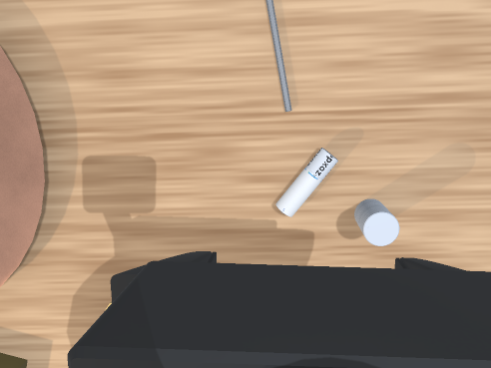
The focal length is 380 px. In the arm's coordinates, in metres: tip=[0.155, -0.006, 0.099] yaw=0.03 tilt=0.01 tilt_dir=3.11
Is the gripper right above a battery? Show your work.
Battery: at (306, 183)
Going straight down, the gripper lands at: (300, 204)
Offset right in the image ≈ 0.004 m
Offset up in the image ≈ 0.018 m
Image right, in the arm's axes = (cos(yaw), sin(yaw)) = (cos(0.03), sin(0.03)) = (1.000, 0.030)
Image up, in the arm's axes = (-sin(yaw), cos(yaw)) = (-0.030, 1.000)
Move = offset right · image right + offset up · image up = 0.004 · (1.000, 0.030) + 0.018 · (-0.030, 1.000) = (0.003, 0.018) m
Target = tip + move = (0.155, -0.006) + (0.003, 0.018) = (0.158, 0.012) m
Length of the move = √(0.003² + 0.018²) = 0.018 m
Lined up (within 0.02 m)? 0.018 < 0.02, so yes
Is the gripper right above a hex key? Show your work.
Hex key: at (272, 25)
Going straight down, the gripper lands at: (300, 204)
Offset right in the image ≈ -0.022 m
Offset up in the image ≈ 0.117 m
Image right, in the arm's axes = (cos(yaw), sin(yaw)) = (cos(0.03), sin(0.03)) = (1.000, 0.030)
Image up, in the arm's axes = (-sin(yaw), cos(yaw)) = (-0.030, 1.000)
Move = offset right · image right + offset up · image up = -0.022 · (1.000, 0.030) + 0.117 · (-0.030, 1.000) = (-0.026, 0.116) m
Target = tip + move = (0.155, -0.006) + (-0.026, 0.116) = (0.129, 0.110) m
Length of the move = √((-0.026)² + 0.116²) = 0.119 m
Lined up (within 0.02 m)? 0.119 ≥ 0.02, so no
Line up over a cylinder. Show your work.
Cylinder: at (376, 222)
Going straight down, the gripper lands at: (300, 204)
Offset right in the image ≈ 0.046 m
Offset up in the image ≈ -0.001 m
Image right, in the arm's axes = (cos(yaw), sin(yaw)) = (cos(0.03), sin(0.03)) = (1.000, 0.030)
Image up, in the arm's axes = (-sin(yaw), cos(yaw)) = (-0.030, 1.000)
Move = offset right · image right + offset up · image up = 0.046 · (1.000, 0.030) + (-0.001) · (-0.030, 1.000) = (0.046, 0.000) m
Target = tip + move = (0.155, -0.006) + (0.046, 0.000) = (0.201, -0.006) m
Length of the move = √(0.046² + 0.000²) = 0.046 m
Lined up before moving (within 0.02 m)? 0.046 ≥ 0.02, so no
